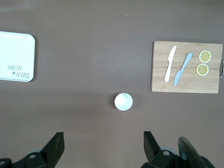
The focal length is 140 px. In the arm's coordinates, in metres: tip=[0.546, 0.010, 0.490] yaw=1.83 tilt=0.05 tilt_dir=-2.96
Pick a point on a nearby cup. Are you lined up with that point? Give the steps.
Nearby cup: pixel (123, 101)
Spot straight below the gripper: (109, 89)
Gap right in the image ≈ 0.063 m
Gap up in the image ≈ -0.044 m
Image right, in the arm's axes = (cos(yaw), sin(yaw)) = (cos(1.83), sin(1.83)) = (-0.256, 0.967)
Image up, in the arm's axes = (-sin(yaw), cos(yaw)) = (-0.967, -0.256)
Move = gap right × image right + gap up × image up = 0.063 × (-0.256, 0.967) + (-0.044) × (-0.967, -0.256) = (0.026, 0.072) m
New position = tip + move = (0.546, 0.010) + (0.026, 0.072) = (0.572, 0.082) m
Distance to move = √(0.026² + 0.072²) = 0.077 m
Lined up (within 0.02 m)? 0.077 ≥ 0.02, so no
